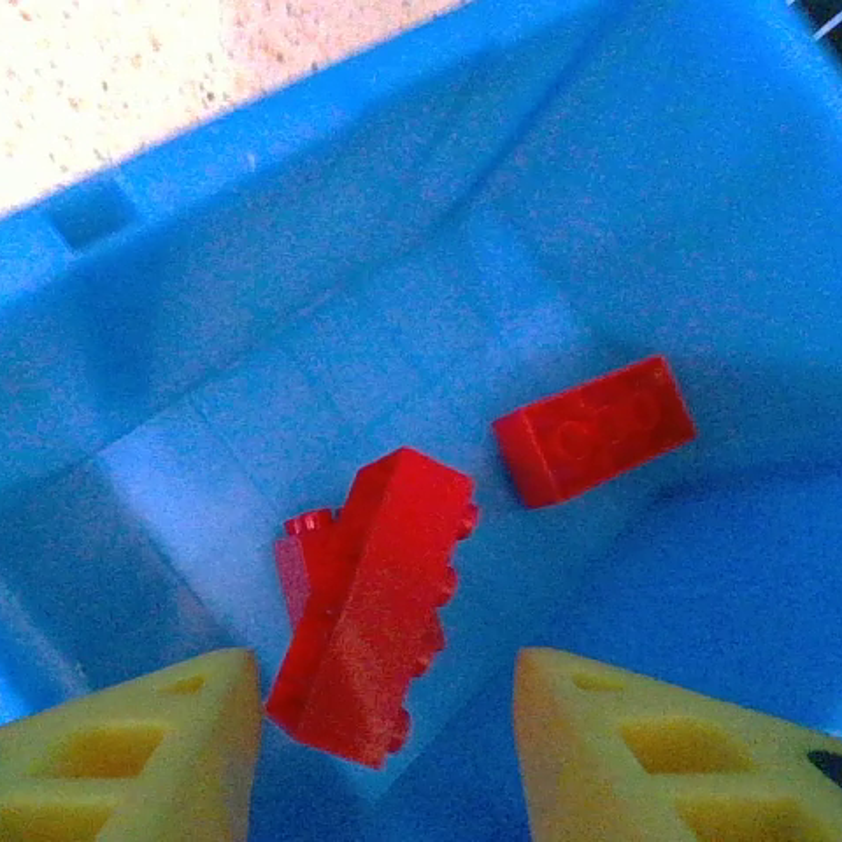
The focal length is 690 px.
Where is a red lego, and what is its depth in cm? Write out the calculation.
Pixel: (574, 439)
Endpoints: (575, 388), (613, 475)
Apparent span = √((613 − 575)² + (475 − 388)²) = 95 px
True span ≈ 3.1 cm
Distance = focal length × true span / apparent span = 690 × 3.1 / 95 = 22.5 cm
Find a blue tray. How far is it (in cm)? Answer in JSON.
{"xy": [79, 411], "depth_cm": 15.0}
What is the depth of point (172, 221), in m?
0.10
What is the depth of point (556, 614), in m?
0.22
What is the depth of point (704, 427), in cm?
23.8
